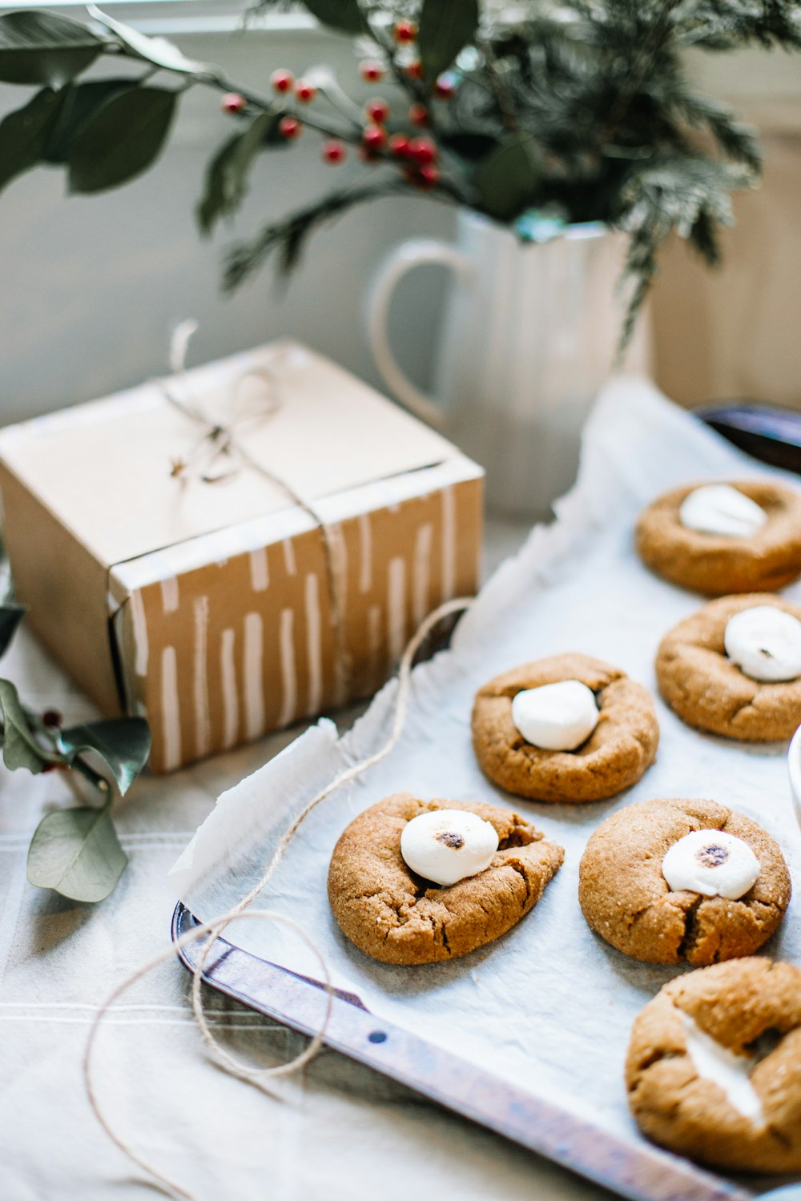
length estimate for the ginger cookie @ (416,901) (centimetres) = 8
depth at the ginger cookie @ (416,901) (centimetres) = 52
